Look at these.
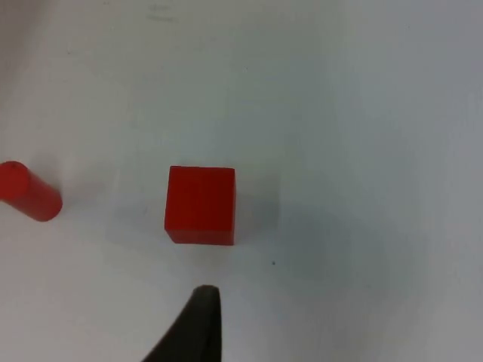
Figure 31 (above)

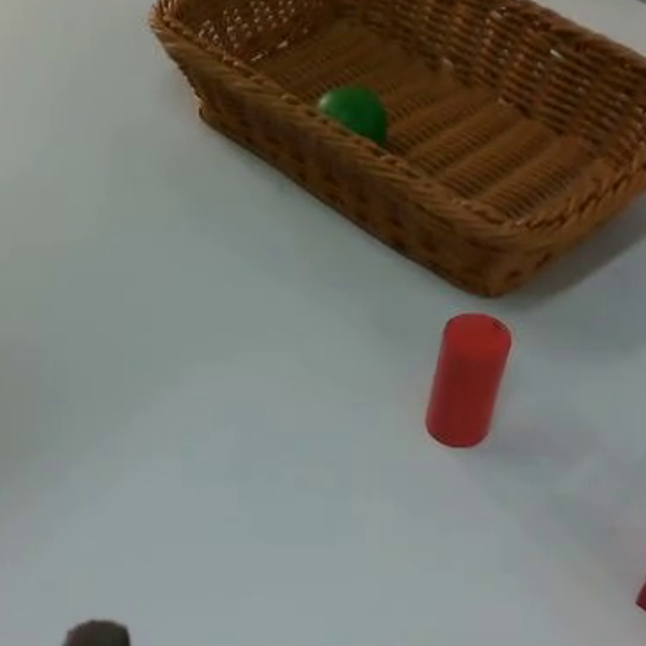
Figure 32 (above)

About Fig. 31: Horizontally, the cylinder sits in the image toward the left.
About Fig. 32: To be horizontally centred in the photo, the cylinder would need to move left.
